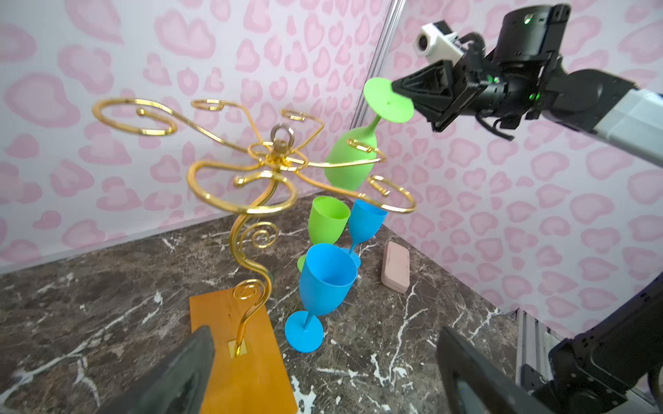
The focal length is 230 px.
(1) Let me know the depth of the spot at pixel [357, 370]. [inches] Reply in plain English.
Solution: It's 16.0 in away.
(2) What's the depth of the spot at pixel [548, 156] in this frame? [inches] Reply in plain English.
Solution: The spot at pixel [548, 156] sits about 23.4 in away.
(3) need distance the spot at pixel [357, 370] to the spot at pixel [543, 367]
[inches] Reply in plain English.
Solution: I'd say 18.6 in.
(4) The spot at pixel [543, 367]: more than 9.9 in from the lens or not? (yes/no)
Solution: yes
(5) Which of the spot at pixel [183, 319] and the spot at pixel [140, 184] is at the front, depth-wise? Reply in plain English.
Solution: That would be the spot at pixel [183, 319].
(6) How far away from the viewer does the spot at pixel [453, 54] sit? [inches] Reply in plain English.
Solution: Roughly 13.1 in.
(7) How much distance separates the camera from the spot at pixel [223, 39]? [inches] Reply in plain English.
Solution: Around 18.2 in.
